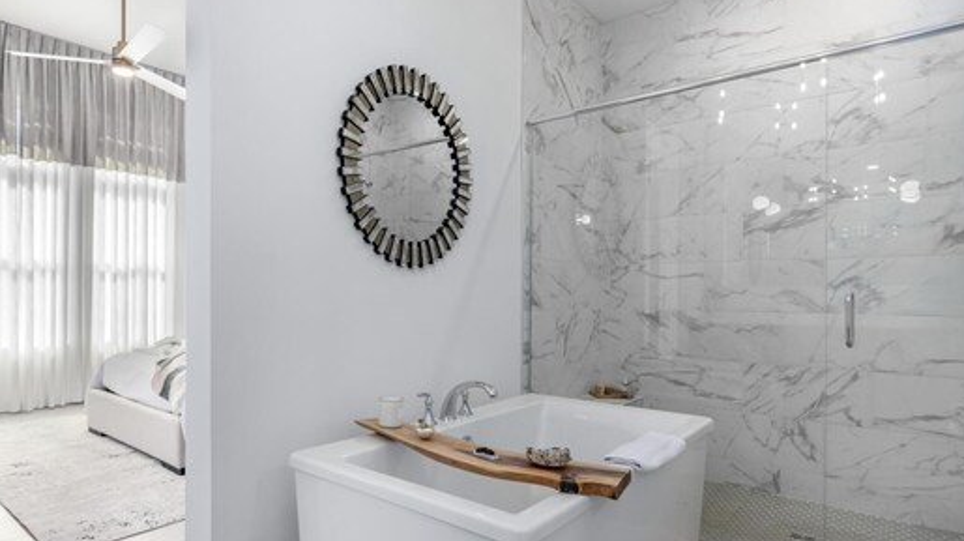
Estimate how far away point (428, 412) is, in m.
2.03
